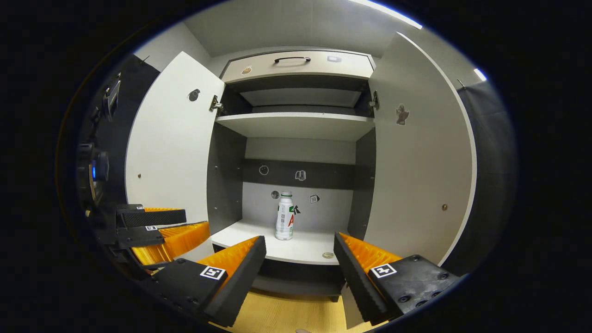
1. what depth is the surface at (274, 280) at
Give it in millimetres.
The depth is 428 mm.
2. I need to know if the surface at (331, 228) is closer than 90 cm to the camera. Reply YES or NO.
YES
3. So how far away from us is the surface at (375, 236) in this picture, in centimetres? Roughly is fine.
I'd estimate 27 cm.
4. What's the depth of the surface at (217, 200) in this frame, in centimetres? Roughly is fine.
About 44 cm.
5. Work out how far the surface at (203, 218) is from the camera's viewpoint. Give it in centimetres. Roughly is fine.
Approximately 35 cm.
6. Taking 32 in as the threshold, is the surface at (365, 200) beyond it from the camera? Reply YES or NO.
NO
